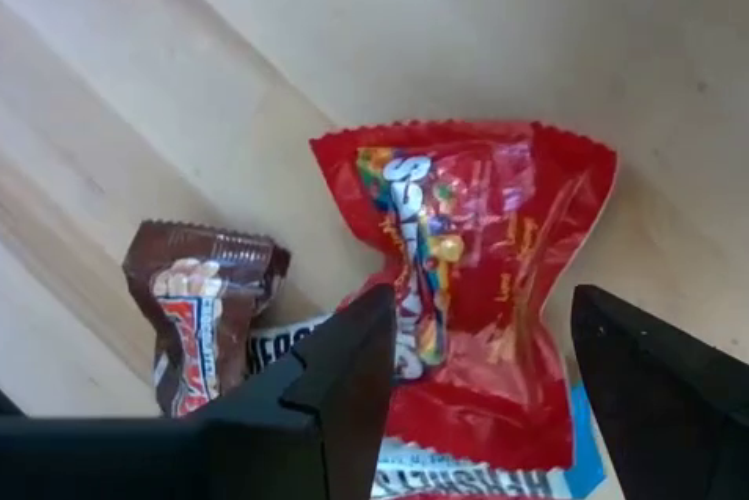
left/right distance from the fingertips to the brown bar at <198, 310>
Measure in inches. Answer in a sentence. Measured sideways from the fingers, the position of the brown bar at <198, 310> is 3.0 inches left.
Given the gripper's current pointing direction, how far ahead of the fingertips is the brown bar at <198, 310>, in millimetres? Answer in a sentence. The brown bar at <198, 310> lies ahead of the gripper tips, along the gripper axis, by 23 millimetres.
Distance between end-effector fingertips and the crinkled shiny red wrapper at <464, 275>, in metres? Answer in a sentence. The distance separating the crinkled shiny red wrapper at <464, 275> from the fingertips is 0.011 metres.
